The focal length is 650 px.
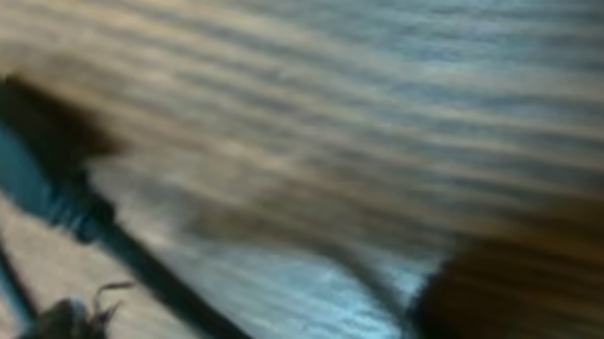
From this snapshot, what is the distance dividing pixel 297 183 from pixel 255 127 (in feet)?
0.035

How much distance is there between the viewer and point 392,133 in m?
0.091

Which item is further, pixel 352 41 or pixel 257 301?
pixel 257 301

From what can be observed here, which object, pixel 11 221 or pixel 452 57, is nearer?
pixel 452 57

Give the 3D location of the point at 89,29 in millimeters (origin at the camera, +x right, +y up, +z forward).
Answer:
(-36, 23, 105)

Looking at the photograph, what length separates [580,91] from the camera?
3.13 inches

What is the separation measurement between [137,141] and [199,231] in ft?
0.061

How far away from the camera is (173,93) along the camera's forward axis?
103 millimetres

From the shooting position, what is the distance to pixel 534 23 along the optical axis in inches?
3.09

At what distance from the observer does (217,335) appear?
0.387ft

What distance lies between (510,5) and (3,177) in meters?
0.090

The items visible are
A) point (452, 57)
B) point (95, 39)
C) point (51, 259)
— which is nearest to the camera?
point (452, 57)

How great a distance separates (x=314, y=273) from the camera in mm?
105

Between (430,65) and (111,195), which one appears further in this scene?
(111,195)

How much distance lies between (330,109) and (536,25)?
3.0 cm

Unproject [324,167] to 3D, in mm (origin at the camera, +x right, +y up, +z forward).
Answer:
(3, 1, 97)

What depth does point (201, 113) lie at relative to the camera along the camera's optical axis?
102 millimetres

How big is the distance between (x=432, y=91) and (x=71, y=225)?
0.069 metres

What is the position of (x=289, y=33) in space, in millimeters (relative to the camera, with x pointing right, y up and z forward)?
(-2, 19, 91)

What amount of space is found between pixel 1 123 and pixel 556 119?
0.291ft

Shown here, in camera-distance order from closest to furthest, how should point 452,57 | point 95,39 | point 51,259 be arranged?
point 452,57 → point 95,39 → point 51,259

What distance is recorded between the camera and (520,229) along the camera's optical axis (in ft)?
0.292

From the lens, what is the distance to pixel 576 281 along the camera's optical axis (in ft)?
0.291
